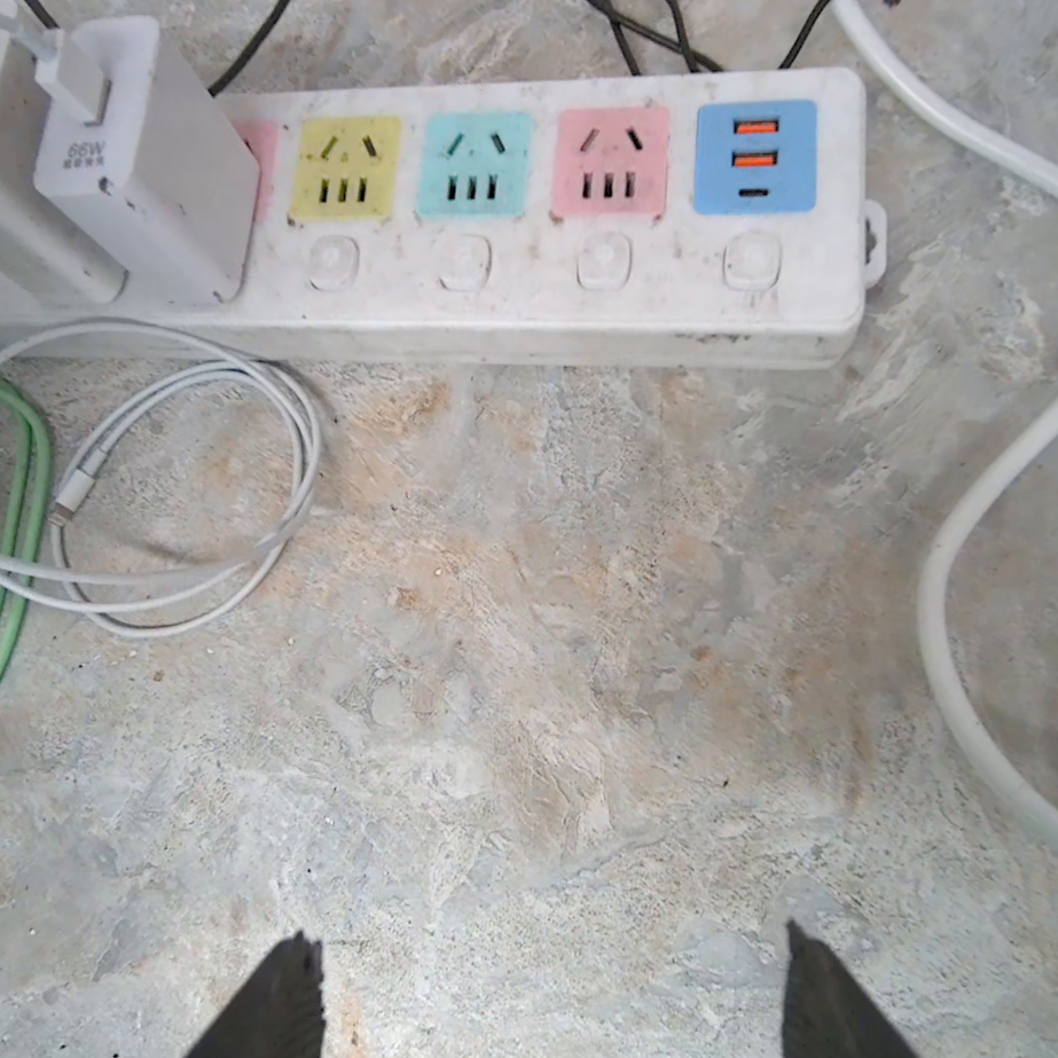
- Hauling the yellow socket at <347, 170> over to the pink socket at <612, 164>, which side of the yellow socket at <347, 170> is the leading side, left or right?
- Right.
- Suppose something hits the pink socket at <612, 164> on the side next to the yellow socket at <347, 170>. Does the pink socket at <612, 164> move left or right in the image?
- Right.
